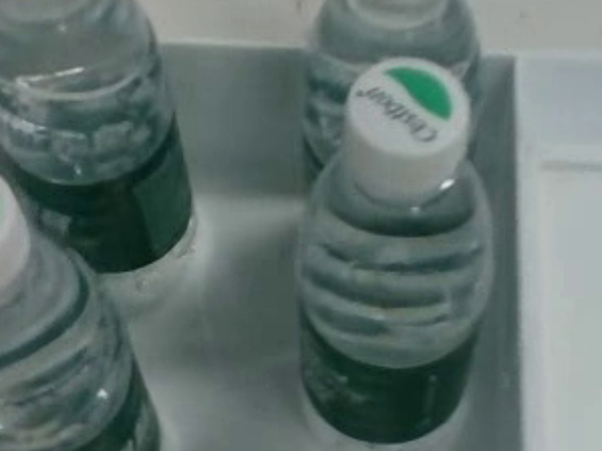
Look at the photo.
The z-distance from the camera to the spot at 49,272 is 322 mm.
The z-distance from the camera to the spot at 117,67 is 384 mm.
The z-distance from the camera to the spot at 248,129 is 508 mm.
The z-distance from the camera to the spot at 516,242 is 416 mm.
The z-distance from the camera to the spot at 532,417 is 381 mm.
The z-distance from the camera to the spot at 353,250 is 342 mm.
The estimated distance from the spot at 117,67 to the spot at 532,417 is 170 mm.
